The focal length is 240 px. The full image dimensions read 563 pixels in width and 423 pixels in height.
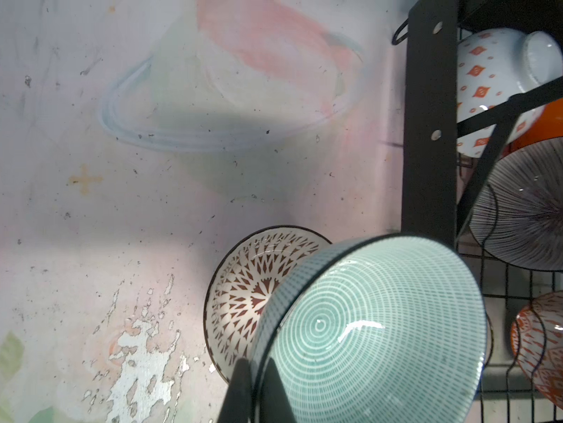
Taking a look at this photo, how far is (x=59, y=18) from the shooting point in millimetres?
193

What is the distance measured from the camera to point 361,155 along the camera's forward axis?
274 millimetres

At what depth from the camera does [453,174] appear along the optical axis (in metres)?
0.207

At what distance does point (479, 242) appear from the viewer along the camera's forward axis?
0.281 m

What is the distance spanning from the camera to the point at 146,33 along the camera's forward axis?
215 millimetres

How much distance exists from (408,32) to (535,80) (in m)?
0.118

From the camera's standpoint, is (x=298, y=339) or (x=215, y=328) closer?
(x=298, y=339)

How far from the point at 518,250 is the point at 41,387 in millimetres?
451

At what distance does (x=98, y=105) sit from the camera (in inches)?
7.60

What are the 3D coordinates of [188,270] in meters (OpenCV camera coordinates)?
(-0.083, 0.049, 0.198)

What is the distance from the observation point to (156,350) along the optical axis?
181 millimetres

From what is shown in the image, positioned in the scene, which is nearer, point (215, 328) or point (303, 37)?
point (215, 328)

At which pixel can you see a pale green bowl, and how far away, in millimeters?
(371, 330), 140 millimeters

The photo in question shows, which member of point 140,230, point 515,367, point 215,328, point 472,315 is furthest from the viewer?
point 515,367

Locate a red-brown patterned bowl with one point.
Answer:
[246, 293]

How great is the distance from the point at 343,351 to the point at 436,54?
9.94 inches

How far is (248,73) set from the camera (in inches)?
9.57

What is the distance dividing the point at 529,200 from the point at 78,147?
0.443 meters

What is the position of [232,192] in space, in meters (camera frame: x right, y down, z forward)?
(-0.048, -0.015, 0.221)
